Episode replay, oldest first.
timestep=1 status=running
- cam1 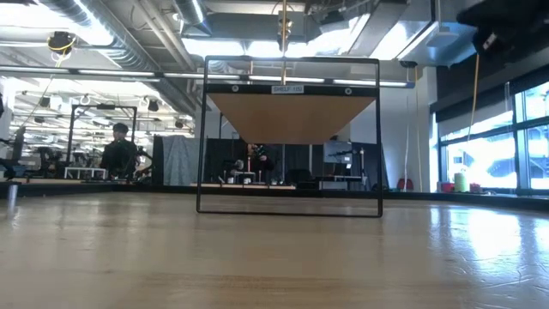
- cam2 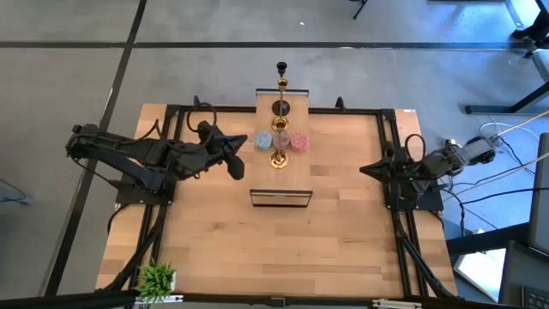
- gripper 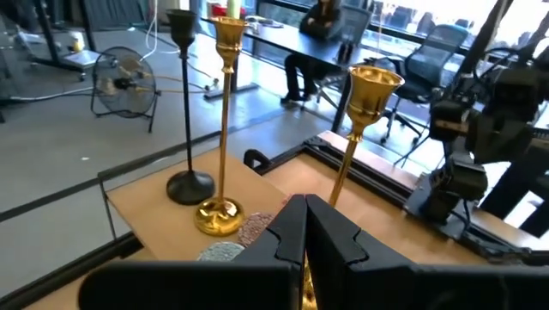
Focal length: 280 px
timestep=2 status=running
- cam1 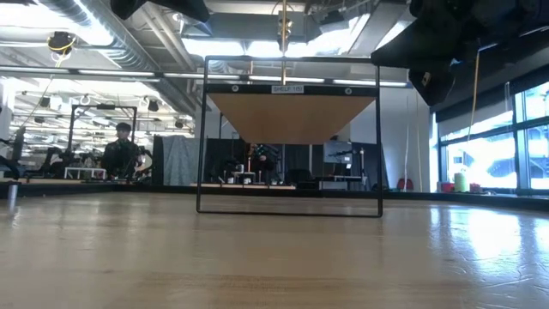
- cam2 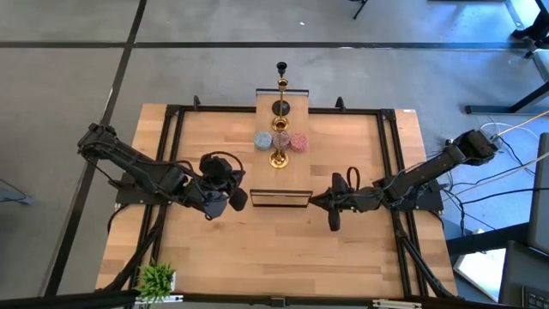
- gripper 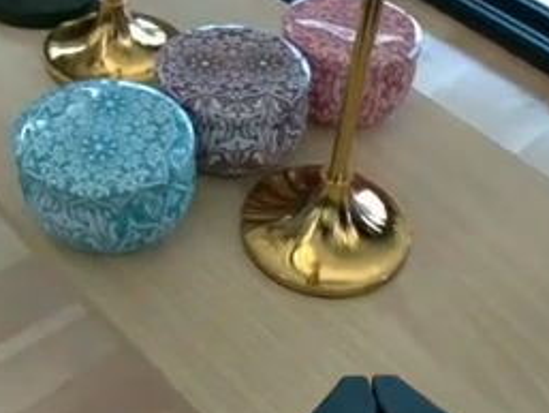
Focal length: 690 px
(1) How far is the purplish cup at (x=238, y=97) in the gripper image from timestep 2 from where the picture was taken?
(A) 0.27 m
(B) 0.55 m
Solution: (A)
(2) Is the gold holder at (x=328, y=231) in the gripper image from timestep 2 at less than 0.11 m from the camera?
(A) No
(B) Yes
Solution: (A)
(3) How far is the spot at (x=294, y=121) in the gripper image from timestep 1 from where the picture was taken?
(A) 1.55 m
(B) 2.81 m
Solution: (B)
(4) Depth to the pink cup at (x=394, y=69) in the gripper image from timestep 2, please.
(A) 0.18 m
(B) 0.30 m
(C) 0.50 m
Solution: (B)
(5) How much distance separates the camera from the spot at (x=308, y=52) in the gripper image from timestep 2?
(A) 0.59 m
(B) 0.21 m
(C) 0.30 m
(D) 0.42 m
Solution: (C)
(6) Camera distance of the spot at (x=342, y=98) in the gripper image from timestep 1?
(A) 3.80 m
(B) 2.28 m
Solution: (B)
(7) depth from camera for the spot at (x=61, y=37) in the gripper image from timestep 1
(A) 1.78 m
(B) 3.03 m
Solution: (B)
